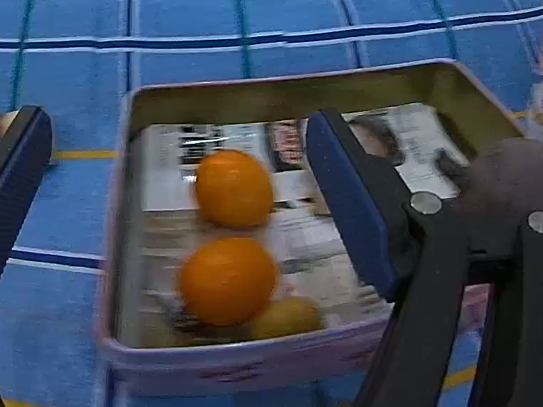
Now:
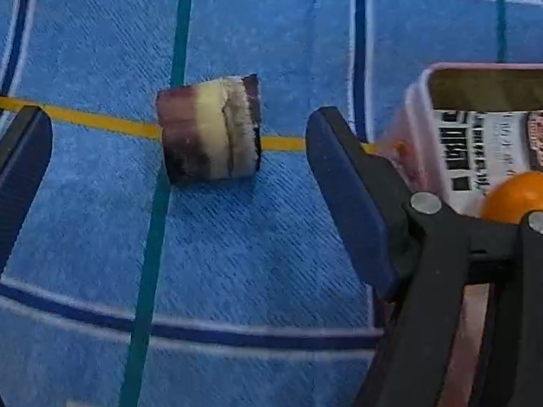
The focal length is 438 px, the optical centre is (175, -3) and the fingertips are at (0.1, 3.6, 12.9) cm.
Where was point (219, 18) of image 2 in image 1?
[38, 82]
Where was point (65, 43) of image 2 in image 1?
out of view
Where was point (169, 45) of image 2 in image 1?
[7, 100]
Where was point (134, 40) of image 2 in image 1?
out of view
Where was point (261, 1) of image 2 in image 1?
[63, 70]
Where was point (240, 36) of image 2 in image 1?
[51, 92]
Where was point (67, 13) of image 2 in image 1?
out of view
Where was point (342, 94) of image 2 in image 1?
[115, 124]
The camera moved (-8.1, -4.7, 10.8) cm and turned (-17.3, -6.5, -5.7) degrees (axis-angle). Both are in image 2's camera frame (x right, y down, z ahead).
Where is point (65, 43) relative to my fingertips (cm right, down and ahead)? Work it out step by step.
Same point in image 1: out of view, so can't triangulate
Depth by eye ≈ 19.4 cm
Right of the camera = (x - centre x) × depth / focal length = (65 - 175) × 19.4 / 438 = -4.9 cm
Down from the camera = (y - centre y) × depth / focal length = (43 - (-3)) × 19.4 / 438 = 2.0 cm
Offset = (right, down, depth) - fingertips = (-4.9, 2.0, 19.4) - (0.1, 3.6, 12.9) = (-5.0, -1.6, 6.5) cm
Would closing now pinch that exact spot? no
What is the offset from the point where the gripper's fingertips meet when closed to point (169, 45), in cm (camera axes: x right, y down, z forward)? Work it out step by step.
Same point in image 1: (7, 100)
Lens distortion: too large to triangulate
Depth by eye ≈ 18.7 cm
Right of the camera = (x - centre x) × depth / focal length = (169 - 175) × 18.7 / 438 = -0.3 cm
Down from the camera = (y - centre y) × depth / focal length = (45 - (-3)) × 18.7 / 438 = 2.0 cm
Offset = (right, down, depth) - fingertips = (-0.3, 2.0, 18.7) - (0.1, 3.6, 12.9) = (-0.4, -1.6, 5.8) cm
Would closing now pinch that exact spot? no
